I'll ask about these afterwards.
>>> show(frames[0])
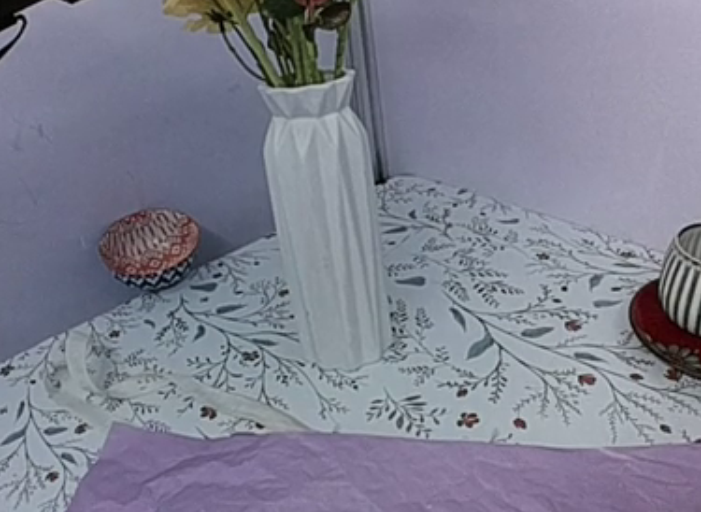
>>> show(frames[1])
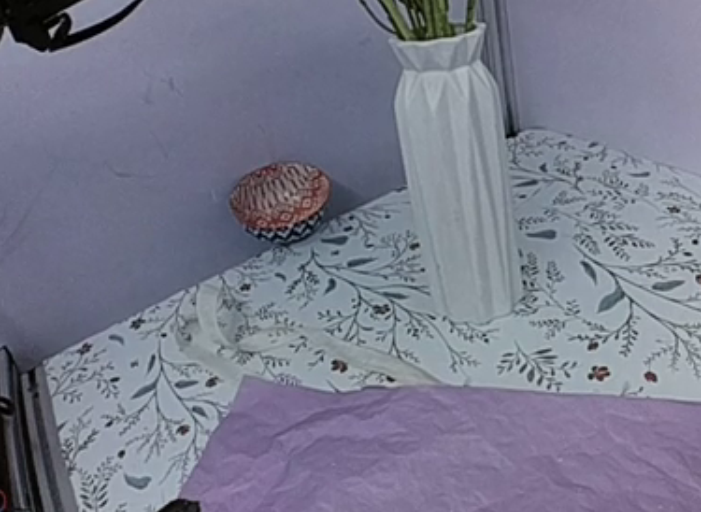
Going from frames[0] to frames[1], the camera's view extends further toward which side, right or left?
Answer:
left
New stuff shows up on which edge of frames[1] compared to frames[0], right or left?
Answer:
left
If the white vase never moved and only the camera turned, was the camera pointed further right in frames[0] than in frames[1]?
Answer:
yes
